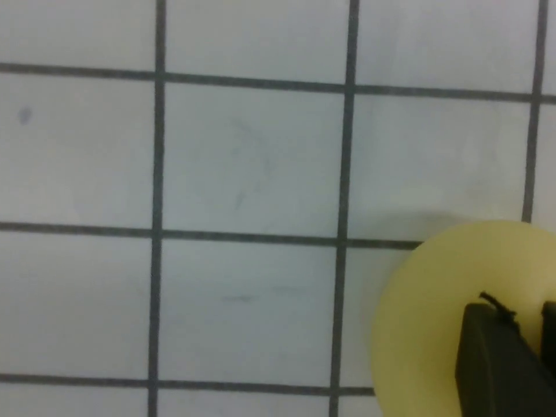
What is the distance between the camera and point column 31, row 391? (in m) It's roughly 0.141 metres from the lens.
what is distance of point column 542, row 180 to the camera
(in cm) It's 13.4 centimetres away.
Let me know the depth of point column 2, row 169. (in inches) 5.4 inches.
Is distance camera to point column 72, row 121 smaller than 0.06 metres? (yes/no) No.
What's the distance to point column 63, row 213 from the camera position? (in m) 0.138 metres, roughly.
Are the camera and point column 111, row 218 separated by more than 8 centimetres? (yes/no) Yes.
